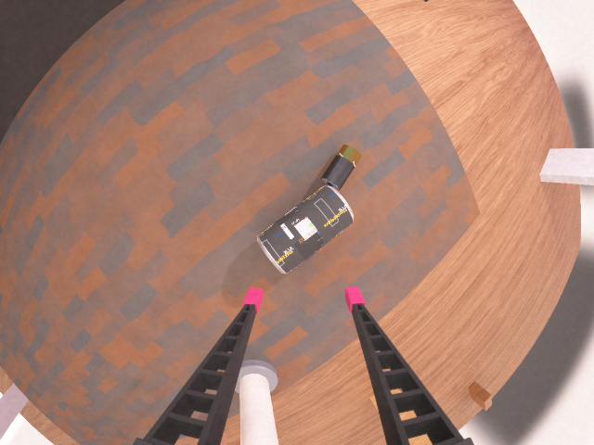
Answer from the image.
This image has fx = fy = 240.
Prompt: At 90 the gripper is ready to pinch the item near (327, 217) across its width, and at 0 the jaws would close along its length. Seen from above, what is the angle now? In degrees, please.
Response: 35°

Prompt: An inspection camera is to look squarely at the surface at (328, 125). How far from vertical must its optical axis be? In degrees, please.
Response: 0°

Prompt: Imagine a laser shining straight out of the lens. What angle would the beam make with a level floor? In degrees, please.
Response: 76°

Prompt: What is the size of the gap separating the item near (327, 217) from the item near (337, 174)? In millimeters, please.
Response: 7 millimetres

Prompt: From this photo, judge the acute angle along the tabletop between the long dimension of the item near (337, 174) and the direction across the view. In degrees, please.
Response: 56°

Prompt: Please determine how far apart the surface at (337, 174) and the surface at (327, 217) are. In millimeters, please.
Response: 69 millimetres

